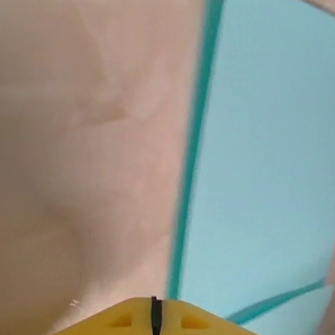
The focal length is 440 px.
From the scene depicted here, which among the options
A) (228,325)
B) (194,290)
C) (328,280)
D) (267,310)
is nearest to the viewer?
(228,325)

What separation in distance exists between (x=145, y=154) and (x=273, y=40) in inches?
2.22

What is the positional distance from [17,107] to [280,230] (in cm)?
10.6

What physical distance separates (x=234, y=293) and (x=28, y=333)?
0.072 m

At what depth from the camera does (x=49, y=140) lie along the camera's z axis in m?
0.084

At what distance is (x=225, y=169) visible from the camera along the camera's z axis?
4.94 inches

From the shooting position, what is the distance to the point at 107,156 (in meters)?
0.095

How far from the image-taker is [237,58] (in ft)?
0.392

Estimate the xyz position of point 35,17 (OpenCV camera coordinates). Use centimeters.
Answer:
(-2.3, -2.7, 7.7)

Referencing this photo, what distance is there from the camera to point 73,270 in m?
0.095

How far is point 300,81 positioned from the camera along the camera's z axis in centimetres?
14.5

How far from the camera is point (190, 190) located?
11.6cm

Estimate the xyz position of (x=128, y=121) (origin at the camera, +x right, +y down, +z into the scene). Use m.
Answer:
(-0.009, -0.010, 0.097)

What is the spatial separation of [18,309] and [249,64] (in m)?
0.086

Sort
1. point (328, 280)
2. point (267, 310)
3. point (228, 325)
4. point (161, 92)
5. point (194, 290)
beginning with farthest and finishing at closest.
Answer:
point (328, 280) → point (267, 310) → point (194, 290) → point (161, 92) → point (228, 325)

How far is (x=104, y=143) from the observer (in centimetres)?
9.4

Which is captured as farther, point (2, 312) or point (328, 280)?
point (328, 280)

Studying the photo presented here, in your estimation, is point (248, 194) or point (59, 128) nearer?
point (59, 128)

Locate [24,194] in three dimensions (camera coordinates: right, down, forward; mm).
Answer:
(-27, 5, 83)

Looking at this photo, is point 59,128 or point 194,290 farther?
point 194,290

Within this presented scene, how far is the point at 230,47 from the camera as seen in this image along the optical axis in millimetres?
117

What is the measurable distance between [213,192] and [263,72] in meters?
0.038
